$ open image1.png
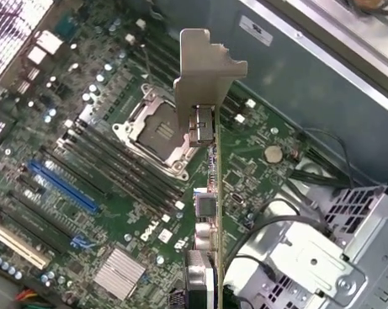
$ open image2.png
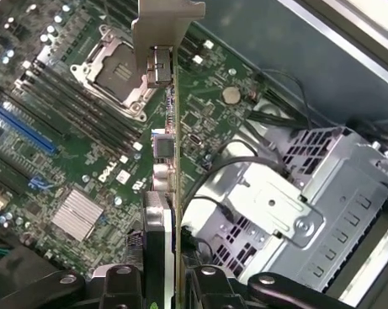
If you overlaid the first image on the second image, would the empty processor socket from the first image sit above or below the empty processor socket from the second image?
below

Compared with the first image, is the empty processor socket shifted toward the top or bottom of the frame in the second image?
top

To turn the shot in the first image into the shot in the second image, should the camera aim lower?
yes

